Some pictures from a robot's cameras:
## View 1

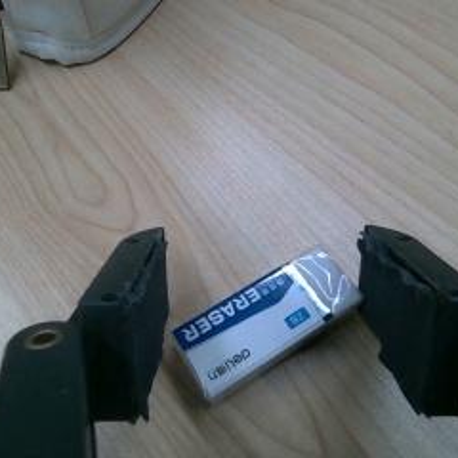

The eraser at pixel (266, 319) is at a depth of 0.094 m.
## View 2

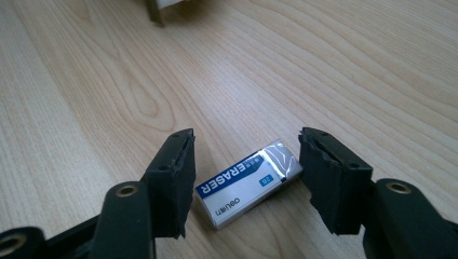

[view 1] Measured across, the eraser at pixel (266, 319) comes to 0.018 m.
